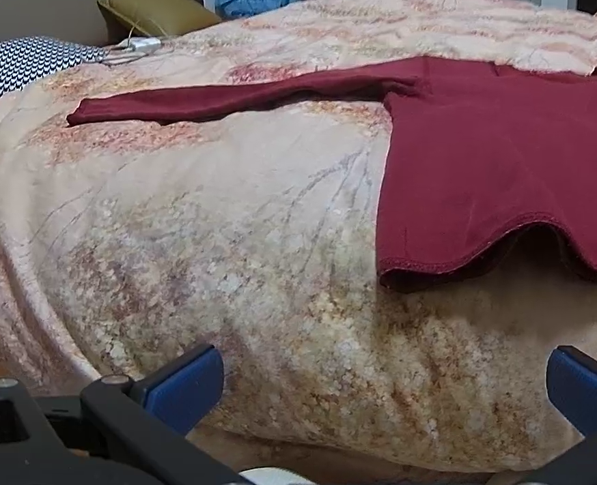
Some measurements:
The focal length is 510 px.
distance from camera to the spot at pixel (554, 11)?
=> 140.8 cm
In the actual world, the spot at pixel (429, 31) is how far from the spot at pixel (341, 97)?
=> 58.2 cm
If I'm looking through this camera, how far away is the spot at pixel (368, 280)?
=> 29.9 cm
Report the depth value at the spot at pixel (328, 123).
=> 48.6 cm
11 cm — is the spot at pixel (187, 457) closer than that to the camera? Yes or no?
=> yes
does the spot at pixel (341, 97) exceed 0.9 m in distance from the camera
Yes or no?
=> no
